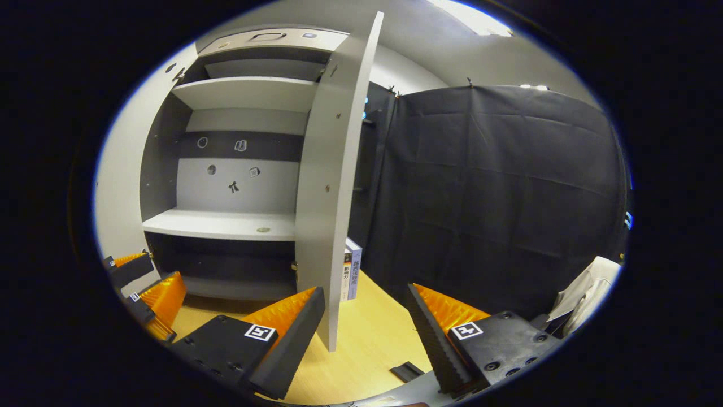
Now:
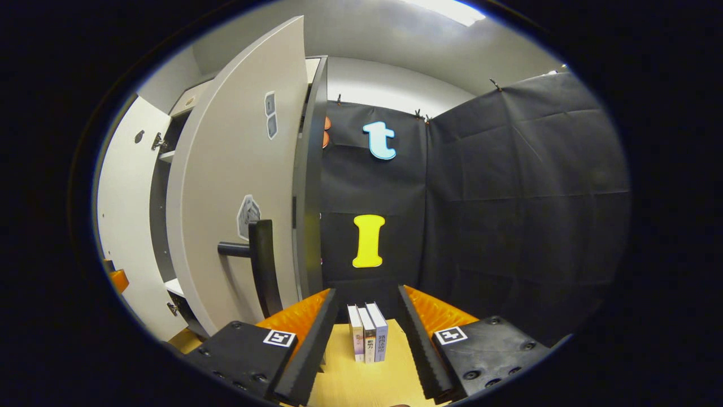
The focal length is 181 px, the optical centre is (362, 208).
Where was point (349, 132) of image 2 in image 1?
hidden
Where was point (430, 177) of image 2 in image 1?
[389, 141]
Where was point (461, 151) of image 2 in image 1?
[421, 125]
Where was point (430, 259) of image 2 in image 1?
[380, 210]
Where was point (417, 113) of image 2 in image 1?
[390, 88]
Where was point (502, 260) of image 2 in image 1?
[445, 213]
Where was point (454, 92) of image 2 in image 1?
[428, 77]
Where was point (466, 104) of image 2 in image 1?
[437, 90]
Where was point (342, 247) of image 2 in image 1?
hidden
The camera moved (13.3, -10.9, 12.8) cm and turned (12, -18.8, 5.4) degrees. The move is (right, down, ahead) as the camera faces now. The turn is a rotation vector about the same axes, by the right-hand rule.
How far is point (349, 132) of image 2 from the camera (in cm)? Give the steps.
In image 1: hidden, so can't triangulate
Depth by eye ~ 97.0 cm
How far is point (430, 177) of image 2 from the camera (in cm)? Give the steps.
In image 1: (389, 141)
Lens distortion: too large to triangulate
Depth by eye ~ 106.0 cm
